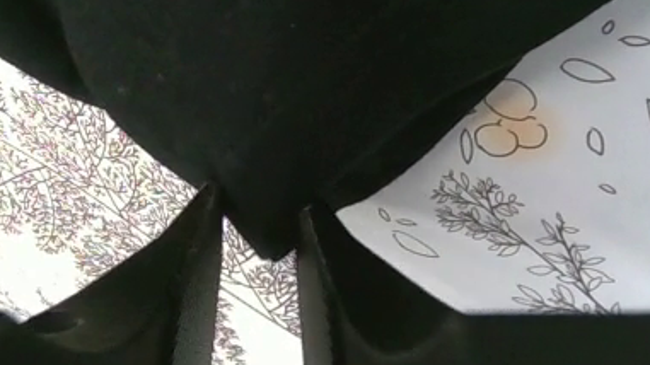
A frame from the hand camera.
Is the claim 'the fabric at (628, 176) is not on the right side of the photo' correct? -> no
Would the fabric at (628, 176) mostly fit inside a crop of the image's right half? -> yes
